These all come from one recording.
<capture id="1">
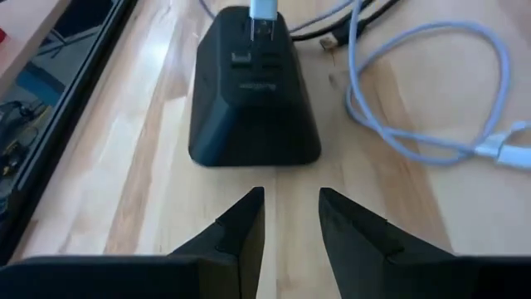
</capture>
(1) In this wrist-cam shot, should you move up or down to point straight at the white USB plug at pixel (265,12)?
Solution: Up
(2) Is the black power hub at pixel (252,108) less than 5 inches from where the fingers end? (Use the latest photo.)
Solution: Yes
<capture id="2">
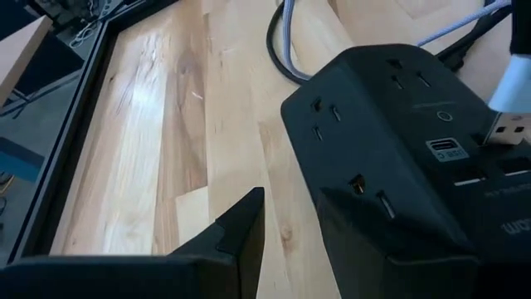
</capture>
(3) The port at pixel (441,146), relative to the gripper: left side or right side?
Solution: Right
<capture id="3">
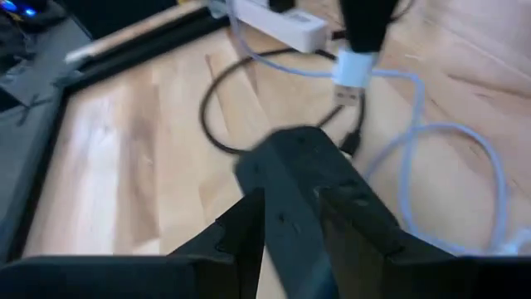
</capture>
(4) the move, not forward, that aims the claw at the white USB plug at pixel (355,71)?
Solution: Right 1.0 inches, then up 1.9 inches
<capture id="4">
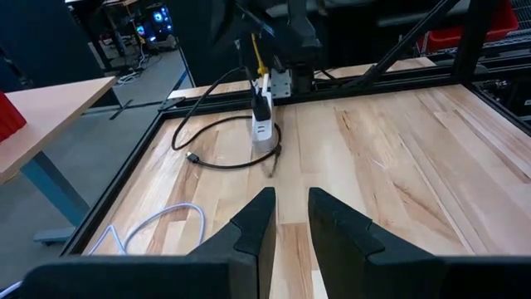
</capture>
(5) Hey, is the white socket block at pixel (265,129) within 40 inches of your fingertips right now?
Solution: Yes
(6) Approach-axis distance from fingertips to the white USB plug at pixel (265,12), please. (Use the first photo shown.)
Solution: About 3.1 inches
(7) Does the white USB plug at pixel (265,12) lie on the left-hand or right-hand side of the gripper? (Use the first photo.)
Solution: Left
